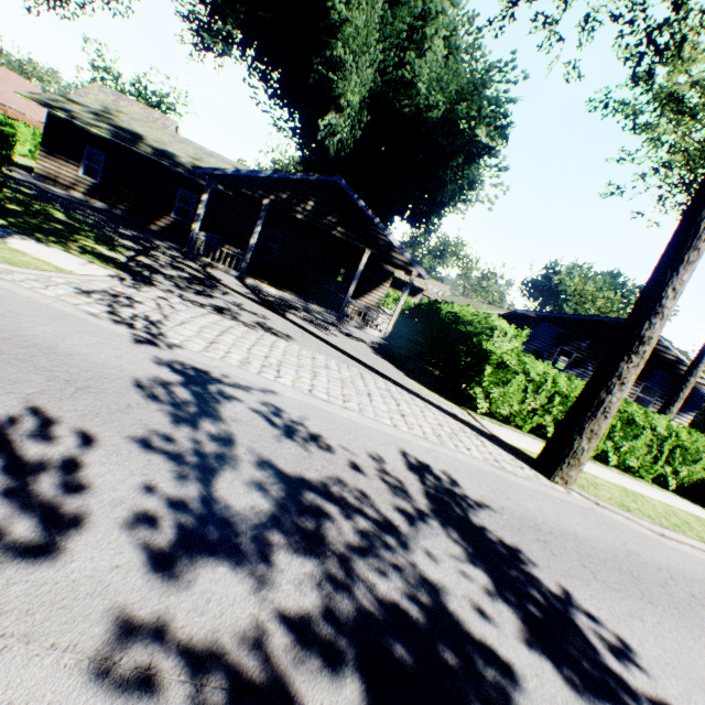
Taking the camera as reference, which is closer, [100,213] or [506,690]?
[506,690]

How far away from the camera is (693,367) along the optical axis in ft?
58.4

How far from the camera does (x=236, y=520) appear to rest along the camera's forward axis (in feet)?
10.4

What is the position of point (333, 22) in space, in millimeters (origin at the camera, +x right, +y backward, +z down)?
(-1101, -20141, -18850)

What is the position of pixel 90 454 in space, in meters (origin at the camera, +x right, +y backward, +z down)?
(-2.35, -3.16, 0.91)

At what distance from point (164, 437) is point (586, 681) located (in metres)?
4.61

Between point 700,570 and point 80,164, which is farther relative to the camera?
point 80,164

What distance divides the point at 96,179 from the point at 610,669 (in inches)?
1236

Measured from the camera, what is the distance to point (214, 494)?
132 inches

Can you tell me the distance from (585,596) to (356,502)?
10.1 feet

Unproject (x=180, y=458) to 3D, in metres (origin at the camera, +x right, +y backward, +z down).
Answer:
(-1.76, -3.59, 1.08)

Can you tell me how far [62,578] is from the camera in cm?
218

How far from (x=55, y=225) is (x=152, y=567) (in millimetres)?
12706

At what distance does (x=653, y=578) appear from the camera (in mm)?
5551

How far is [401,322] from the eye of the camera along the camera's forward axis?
33344 millimetres

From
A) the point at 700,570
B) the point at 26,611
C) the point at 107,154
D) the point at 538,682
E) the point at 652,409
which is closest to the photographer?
the point at 26,611

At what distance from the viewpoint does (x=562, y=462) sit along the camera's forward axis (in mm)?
7766

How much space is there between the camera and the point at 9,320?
467 centimetres

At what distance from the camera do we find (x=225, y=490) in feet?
11.3

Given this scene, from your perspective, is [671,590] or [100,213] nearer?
[671,590]

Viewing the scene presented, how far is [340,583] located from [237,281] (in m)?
14.3

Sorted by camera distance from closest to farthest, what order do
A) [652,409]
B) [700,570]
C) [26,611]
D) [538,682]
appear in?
[26,611] → [538,682] → [700,570] → [652,409]

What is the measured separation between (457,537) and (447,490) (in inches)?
41.2
